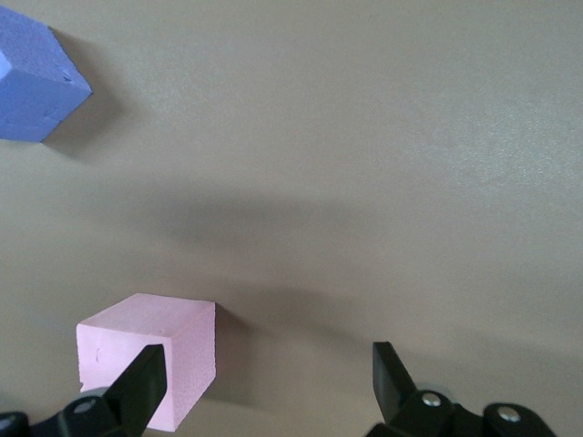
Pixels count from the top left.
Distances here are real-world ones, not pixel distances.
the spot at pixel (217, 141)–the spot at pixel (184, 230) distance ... 67 millimeters
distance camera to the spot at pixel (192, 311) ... 234 millimeters
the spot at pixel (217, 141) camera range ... 238 millimeters
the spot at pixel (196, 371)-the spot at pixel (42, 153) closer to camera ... the spot at pixel (196, 371)
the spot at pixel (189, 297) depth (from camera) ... 257 millimeters
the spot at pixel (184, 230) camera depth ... 251 millimeters
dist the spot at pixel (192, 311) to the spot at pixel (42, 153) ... 171 millimeters
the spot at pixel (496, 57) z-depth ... 199 millimeters
